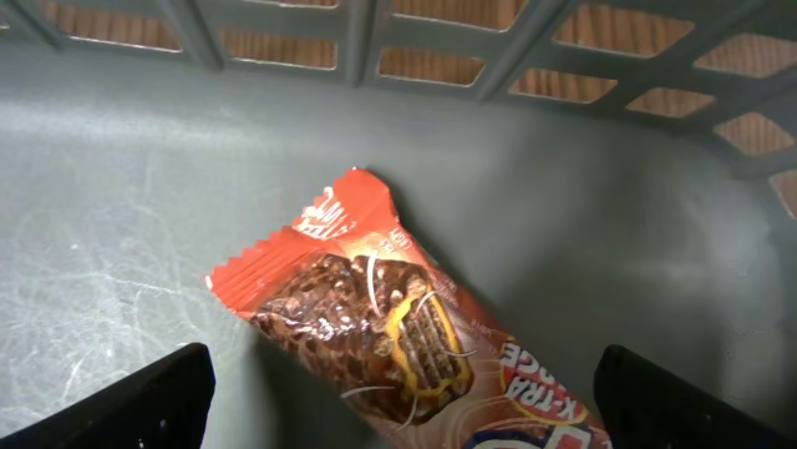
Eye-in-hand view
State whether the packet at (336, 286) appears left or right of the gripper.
left
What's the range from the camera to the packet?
4.0 inches
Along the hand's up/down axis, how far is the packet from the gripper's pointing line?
up: 0.5 inches
